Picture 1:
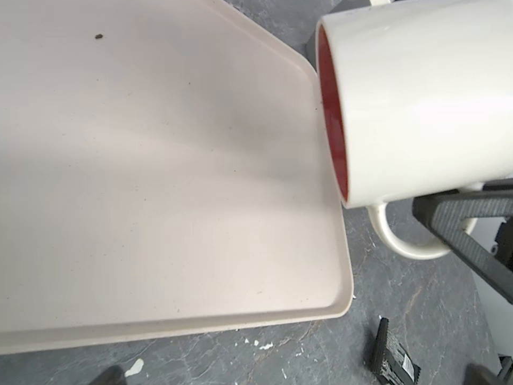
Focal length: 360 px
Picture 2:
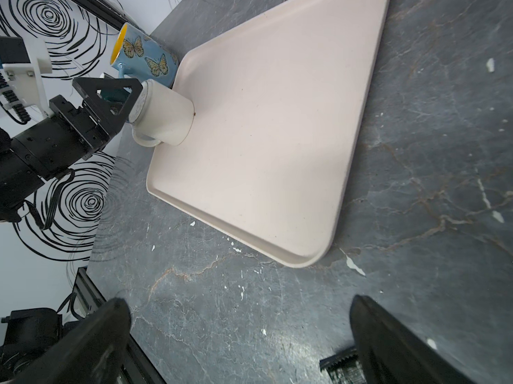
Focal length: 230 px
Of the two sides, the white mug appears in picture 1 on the right.
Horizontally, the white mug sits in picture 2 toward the left.
